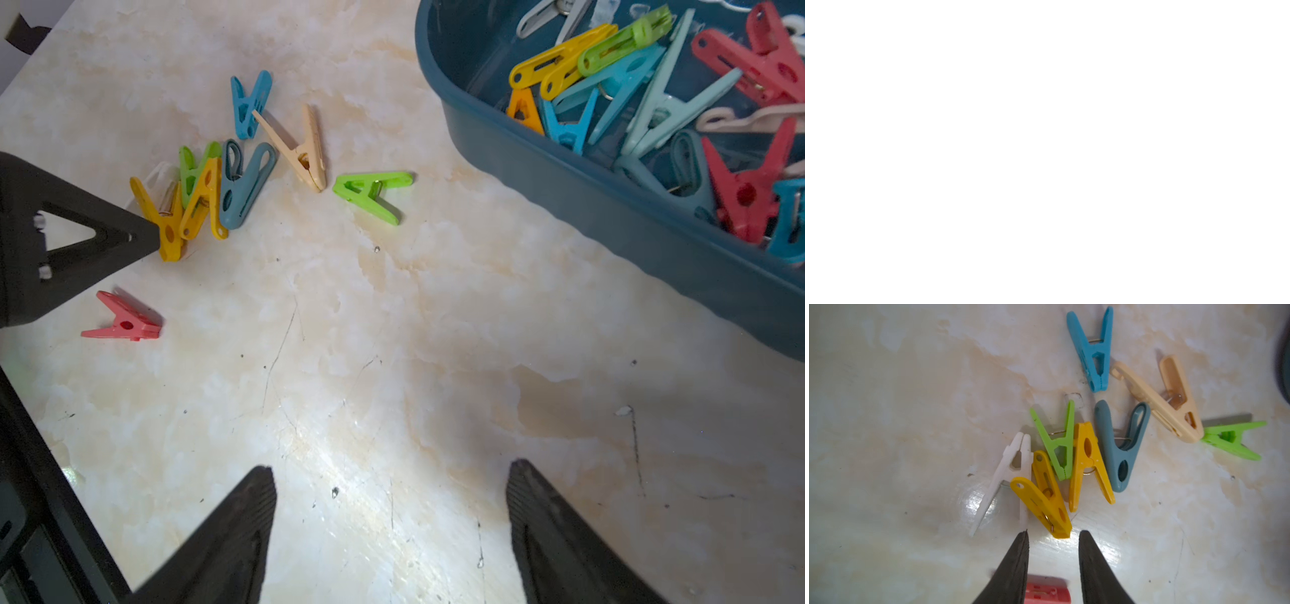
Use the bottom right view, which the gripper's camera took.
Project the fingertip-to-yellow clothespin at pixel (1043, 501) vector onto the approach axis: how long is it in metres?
0.010 metres
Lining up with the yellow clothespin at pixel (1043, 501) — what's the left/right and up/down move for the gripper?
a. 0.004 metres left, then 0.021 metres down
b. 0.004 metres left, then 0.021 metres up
b. 0.004 metres left, then 0.021 metres up
